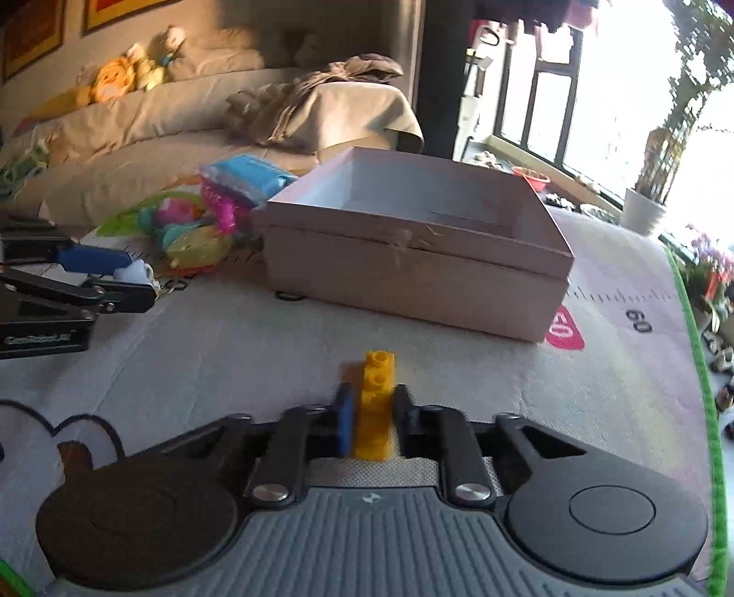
the surface at (x=630, y=320) vs the surface at (x=119, y=125) farther ... The surface at (x=119, y=125).
depth of the surface at (x=191, y=255) ... 23.8 cm.
which nearer the surface at (x=369, y=171) vs the surface at (x=466, y=338) ... The surface at (x=466, y=338).
camera depth of the surface at (x=529, y=383) ... 18.7 cm.
depth reading for the surface at (x=330, y=259) ... 21.4 cm.
